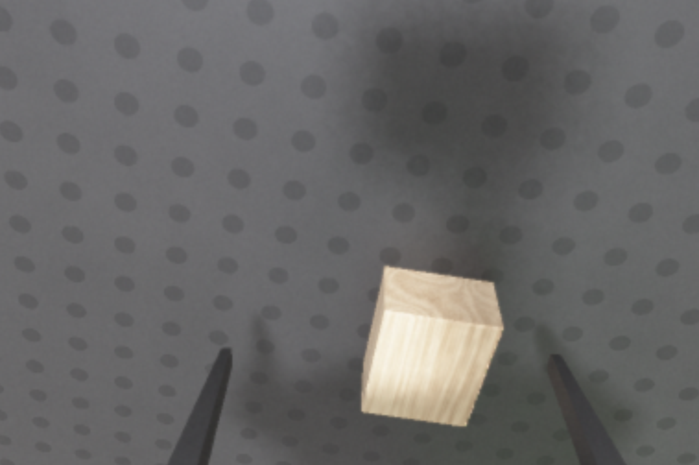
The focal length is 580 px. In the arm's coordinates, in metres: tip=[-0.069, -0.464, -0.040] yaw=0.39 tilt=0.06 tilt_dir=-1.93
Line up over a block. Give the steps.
Block: pixel (428, 345)
Where the gripper would land: (389, 338)
Gap right in the picture ≈ 0.011 m
Gap up in the picture ≈ -0.002 m
Picture right, in the arm's axes = (cos(yaw), sin(yaw)) = (cos(0.39), sin(0.39)) = (0.925, 0.380)
Picture up, in the arm's axes = (-sin(yaw), cos(yaw)) = (-0.380, 0.925)
Move = gap right × picture right + gap up × picture up = 0.011 × (0.925, 0.380) + (-0.002) × (-0.380, 0.925) = (0.011, 0.002) m
Goal = tip + move = (-0.069, -0.464) + (0.011, 0.002) = (-0.058, -0.462) m
Length of the move = √(0.011² + 0.002²) = 0.011 m
Lined up to begin with (within 0.02 m)? 0.011 < 0.02, so yes
